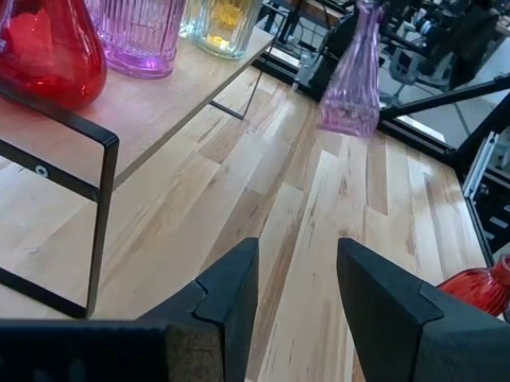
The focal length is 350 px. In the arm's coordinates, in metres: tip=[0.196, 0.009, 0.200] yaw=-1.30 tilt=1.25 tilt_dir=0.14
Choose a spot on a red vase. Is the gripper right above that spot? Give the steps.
Red vase: pixel (479, 285)
Where the gripper would land: below the picture
Offset right in the picture ≈ 0.304 m
Offset up in the picture ≈ 0.165 m
Picture right, in the arm's axes = (cos(yaw), sin(yaw)) = (cos(-1.30), sin(-1.30)) = (0.267, -0.964)
Picture up, in the arm's axes = (-sin(yaw), cos(yaw)) = (0.964, 0.267)
Move = offset right × picture right + offset up × picture up = 0.304 × (0.267, -0.964) + 0.165 × (0.964, 0.267) = (0.240, -0.249) m
Target = tip + move = (0.196, 0.009) + (0.240, -0.249) = (0.436, -0.240) m
Length of the move = √(0.240² + (-0.249)²) = 0.346 m
Lined up (within 0.02 m)? 0.346 ≥ 0.02, so no
